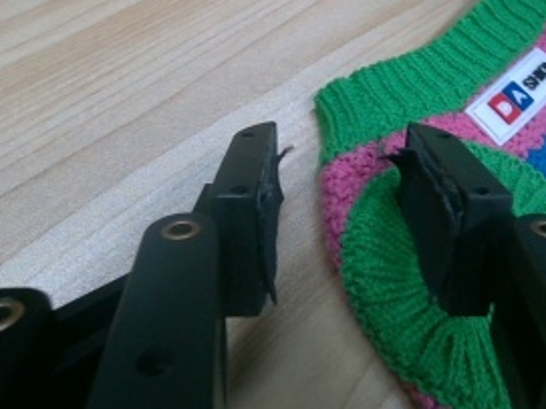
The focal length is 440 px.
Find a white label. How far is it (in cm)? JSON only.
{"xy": [506, 105], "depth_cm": 12.3}
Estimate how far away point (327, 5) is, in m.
0.143
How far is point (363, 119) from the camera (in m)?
0.108
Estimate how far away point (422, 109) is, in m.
0.112
